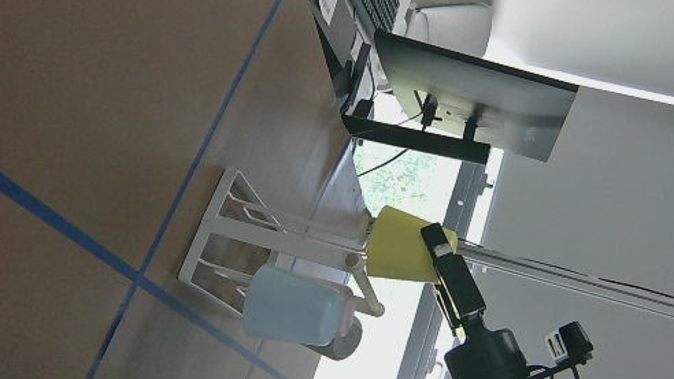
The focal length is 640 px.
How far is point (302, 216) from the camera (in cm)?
97.7
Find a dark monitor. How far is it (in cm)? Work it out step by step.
Position in the image: (502, 106)
Edges: (386, 74), (563, 124)
Size in the image = √((563 - 386)² + (124 - 74)²) = 184 px
Actual size ≈ 31.3 cm
Depth = focal length · actual size / size in the image = 640 · 31.3 / 184 = 108.9 cm
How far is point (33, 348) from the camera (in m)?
0.468
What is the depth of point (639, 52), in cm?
250.9
